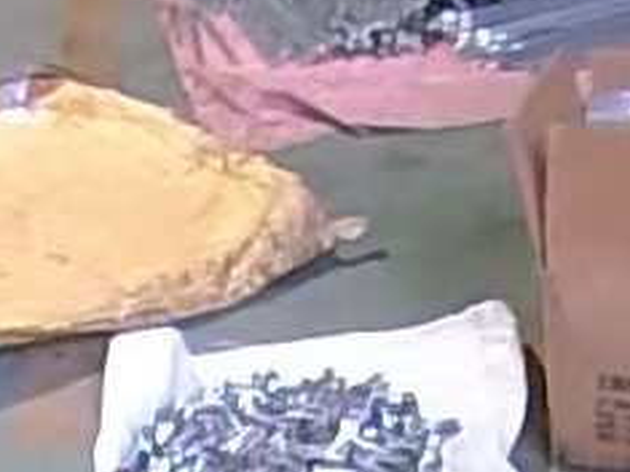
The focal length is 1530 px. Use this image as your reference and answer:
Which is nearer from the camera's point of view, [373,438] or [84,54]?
[373,438]

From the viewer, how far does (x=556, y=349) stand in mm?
1160

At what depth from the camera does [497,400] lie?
125.2cm

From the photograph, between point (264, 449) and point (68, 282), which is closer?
point (264, 449)

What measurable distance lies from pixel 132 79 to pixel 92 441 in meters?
1.068

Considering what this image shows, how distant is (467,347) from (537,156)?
0.244 metres

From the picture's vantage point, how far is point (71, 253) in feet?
5.922

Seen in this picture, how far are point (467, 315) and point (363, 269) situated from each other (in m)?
0.240

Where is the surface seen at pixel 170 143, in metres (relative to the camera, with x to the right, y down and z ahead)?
(-0.195, -0.124, 2.067)

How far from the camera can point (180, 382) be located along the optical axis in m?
1.359

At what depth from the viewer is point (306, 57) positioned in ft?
7.638

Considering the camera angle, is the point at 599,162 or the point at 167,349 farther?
the point at 167,349

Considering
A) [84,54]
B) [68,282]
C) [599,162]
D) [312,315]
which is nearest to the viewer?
[599,162]

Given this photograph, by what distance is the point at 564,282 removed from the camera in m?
1.159

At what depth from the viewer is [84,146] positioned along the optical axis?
2.086 m

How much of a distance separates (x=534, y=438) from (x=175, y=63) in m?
1.324

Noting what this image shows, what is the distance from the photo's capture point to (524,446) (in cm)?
116.6

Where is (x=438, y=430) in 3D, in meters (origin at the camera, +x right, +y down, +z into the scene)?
(0.101, 0.160, 1.248)

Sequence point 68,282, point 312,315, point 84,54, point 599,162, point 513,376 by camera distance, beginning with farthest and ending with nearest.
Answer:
point 84,54, point 68,282, point 312,315, point 513,376, point 599,162

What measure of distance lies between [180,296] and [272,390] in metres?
0.245

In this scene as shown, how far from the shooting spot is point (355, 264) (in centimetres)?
161.9

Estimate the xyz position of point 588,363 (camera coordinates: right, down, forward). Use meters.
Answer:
(0.208, 0.097, 1.153)

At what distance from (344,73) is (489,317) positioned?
97.5cm
